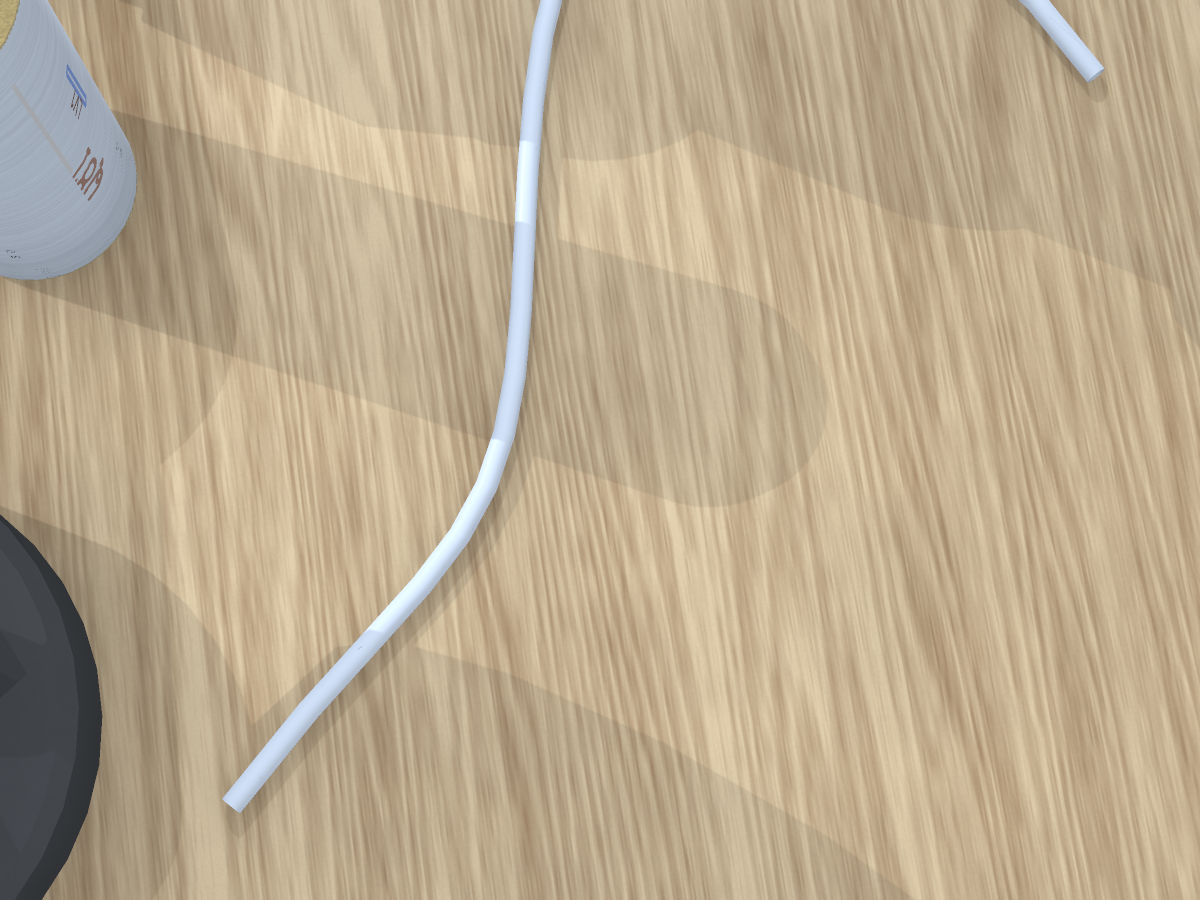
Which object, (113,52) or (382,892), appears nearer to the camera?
(382,892)

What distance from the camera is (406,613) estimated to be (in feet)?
1.807

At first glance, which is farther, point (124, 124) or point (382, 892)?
point (124, 124)

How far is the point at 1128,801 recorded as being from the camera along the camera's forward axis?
1.801 ft

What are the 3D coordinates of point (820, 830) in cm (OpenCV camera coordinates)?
(5.6, 9.6, 54.6)

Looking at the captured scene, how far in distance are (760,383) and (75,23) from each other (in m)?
0.209

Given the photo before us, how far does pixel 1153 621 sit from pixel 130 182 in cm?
28.8

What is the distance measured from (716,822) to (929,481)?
0.342 ft

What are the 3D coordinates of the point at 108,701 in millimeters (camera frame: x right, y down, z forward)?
(-125, 64, 550)

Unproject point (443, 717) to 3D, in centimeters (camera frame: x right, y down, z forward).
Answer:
(-4.0, 6.8, 55.0)

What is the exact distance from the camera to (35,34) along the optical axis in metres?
0.464

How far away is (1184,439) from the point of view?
0.568 m

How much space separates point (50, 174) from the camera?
20.02 inches

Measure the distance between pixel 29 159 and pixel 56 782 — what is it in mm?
146

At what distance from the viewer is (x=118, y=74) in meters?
0.584

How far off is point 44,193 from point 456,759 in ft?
0.564

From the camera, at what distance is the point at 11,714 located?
514 millimetres

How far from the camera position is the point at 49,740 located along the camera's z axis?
1.683 feet

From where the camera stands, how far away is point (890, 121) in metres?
0.585

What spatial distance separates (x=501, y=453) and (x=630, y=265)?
6.2cm
